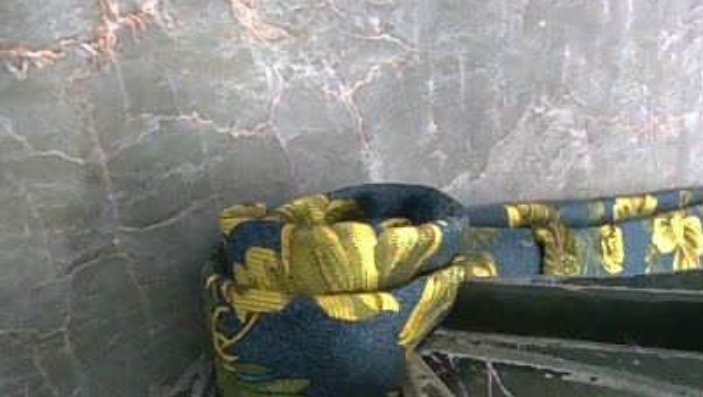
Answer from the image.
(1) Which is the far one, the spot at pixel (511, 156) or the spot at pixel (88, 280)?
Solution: Farther: the spot at pixel (511, 156)
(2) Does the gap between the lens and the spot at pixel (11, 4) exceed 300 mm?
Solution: Nope
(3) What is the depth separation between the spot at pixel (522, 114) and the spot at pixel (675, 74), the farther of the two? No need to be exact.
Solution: 101 mm, approximately.
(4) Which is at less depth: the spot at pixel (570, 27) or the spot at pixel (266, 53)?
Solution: The spot at pixel (266, 53), I think.
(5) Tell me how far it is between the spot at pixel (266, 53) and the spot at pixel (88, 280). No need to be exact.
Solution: They're about 59 mm apart.
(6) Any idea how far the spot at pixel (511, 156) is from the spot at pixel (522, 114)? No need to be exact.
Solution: I get 14 mm.
